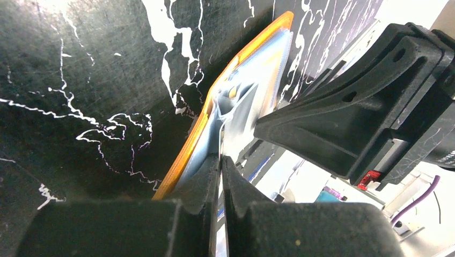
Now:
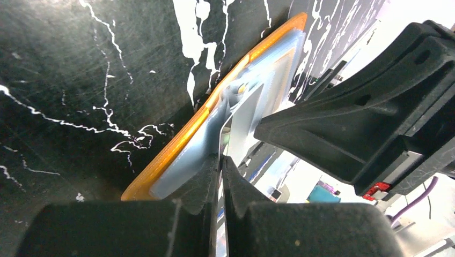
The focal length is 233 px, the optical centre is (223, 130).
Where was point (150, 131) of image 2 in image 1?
[122, 120]
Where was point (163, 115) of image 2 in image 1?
[136, 104]
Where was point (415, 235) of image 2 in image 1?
[424, 240]
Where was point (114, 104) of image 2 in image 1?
[74, 87]
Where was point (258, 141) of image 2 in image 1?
[255, 139]
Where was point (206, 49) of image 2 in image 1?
[179, 34]
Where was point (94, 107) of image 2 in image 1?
[49, 88]
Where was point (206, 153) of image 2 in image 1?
moved
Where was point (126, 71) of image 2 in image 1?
[85, 51]
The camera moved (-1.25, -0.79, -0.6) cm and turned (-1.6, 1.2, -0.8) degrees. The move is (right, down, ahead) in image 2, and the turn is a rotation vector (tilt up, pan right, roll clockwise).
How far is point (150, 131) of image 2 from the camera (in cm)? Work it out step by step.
Same point in image 1: (122, 120)
Lens distortion: small
Without the rotation = (122, 120) rotated by (1.6, -1.2, 0.8) degrees = (116, 112)
Parallax in x = 116 − 150 = -34 px
Pixels from centre = 116 − 223 = -107 px
Depth = (focal length × move right − pixels from centre × move ahead) ÷ parallax = (233 × (-1.25) − (-107) × (-0.6)) ÷ (-34) = (-291.25 − 64.2) ÷ (-34) = -355.45 ÷ (-34) = 10.5 cm
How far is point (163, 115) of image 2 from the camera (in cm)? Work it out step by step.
Same point in image 1: (136, 104)
Lens distortion: small
Without the rotation = (136, 104) rotated by (1.6, -1.2, 0.8) degrees = (130, 96)
Parallax in x = 130 − 163 = -33 px
Pixels from centre = 130 − 223 = -93 px
Depth = (focal length × move right − pixels from centre × move ahead) ÷ parallax = (233 × (-1.25) − (-93) × (-0.6)) ÷ (-33) = (-291.25 − 55.8) ÷ (-33) = -347.05 ÷ (-33) = 10.5 cm
